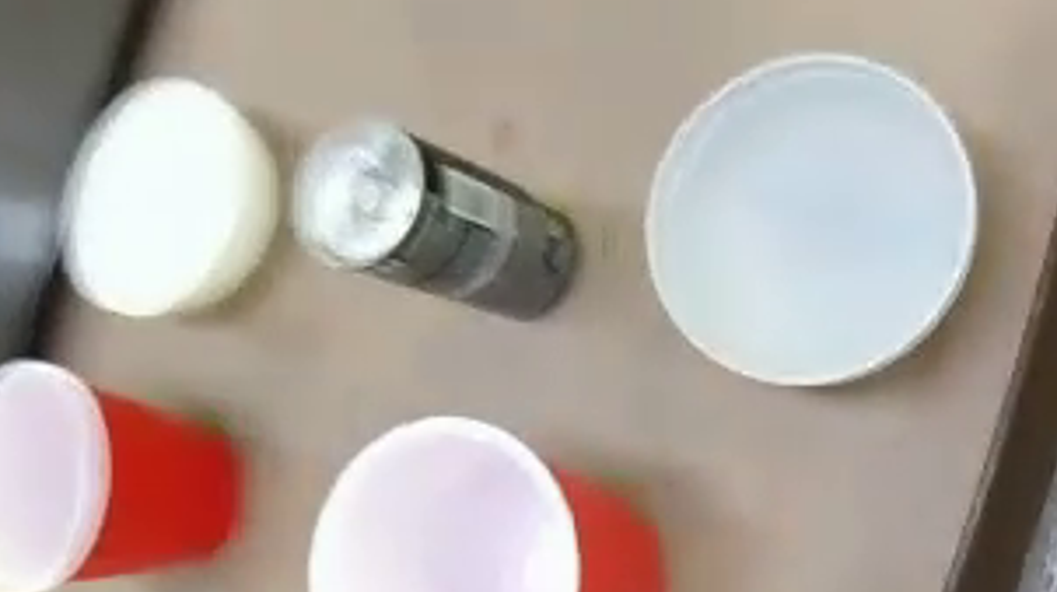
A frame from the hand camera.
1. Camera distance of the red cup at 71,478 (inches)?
20.0 inches, roughly.
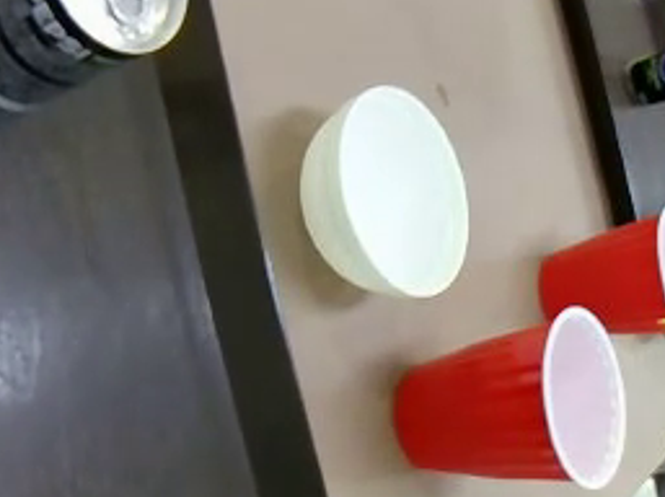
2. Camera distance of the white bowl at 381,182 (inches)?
18.6 inches, roughly.
